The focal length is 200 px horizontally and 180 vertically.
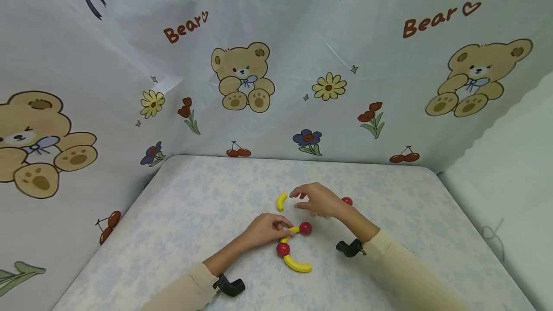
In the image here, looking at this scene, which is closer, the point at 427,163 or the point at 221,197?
the point at 221,197

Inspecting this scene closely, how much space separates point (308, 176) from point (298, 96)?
308mm

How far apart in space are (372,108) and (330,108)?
0.131 metres

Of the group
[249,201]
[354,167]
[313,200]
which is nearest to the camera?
[313,200]

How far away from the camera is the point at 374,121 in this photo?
25.27 inches

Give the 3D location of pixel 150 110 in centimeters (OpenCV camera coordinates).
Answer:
(-32.6, -13.2, 53.5)

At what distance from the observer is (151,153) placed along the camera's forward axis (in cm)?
65.6

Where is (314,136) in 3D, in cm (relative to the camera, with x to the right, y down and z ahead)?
(13.9, -7.1, 69.2)

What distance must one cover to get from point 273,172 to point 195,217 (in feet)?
0.991

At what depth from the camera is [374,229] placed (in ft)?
1.320

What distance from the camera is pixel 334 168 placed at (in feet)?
2.430

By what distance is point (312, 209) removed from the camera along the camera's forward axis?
0.471 meters

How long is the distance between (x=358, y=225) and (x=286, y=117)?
0.404m

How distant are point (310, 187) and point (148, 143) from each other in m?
0.497

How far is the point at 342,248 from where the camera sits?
1.520 feet

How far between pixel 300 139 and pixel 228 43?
38.3 centimetres

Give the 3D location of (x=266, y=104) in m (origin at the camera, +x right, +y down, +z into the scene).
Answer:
(-0.023, -0.176, 0.637)

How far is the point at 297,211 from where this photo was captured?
60.2 centimetres

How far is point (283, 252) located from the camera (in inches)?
19.28

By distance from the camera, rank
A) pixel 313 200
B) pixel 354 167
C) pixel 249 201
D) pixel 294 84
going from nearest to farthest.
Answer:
pixel 313 200 < pixel 294 84 < pixel 249 201 < pixel 354 167

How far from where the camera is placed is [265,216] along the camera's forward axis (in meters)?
0.527

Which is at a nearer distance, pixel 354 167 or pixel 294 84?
pixel 294 84
